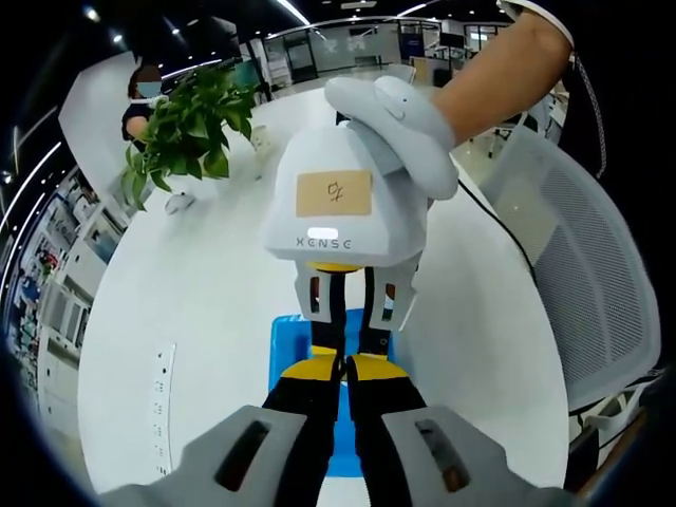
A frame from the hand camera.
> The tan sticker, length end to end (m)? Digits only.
0.025
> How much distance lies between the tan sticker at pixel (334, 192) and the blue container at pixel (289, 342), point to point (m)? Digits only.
0.214
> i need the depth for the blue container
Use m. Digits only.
0.238
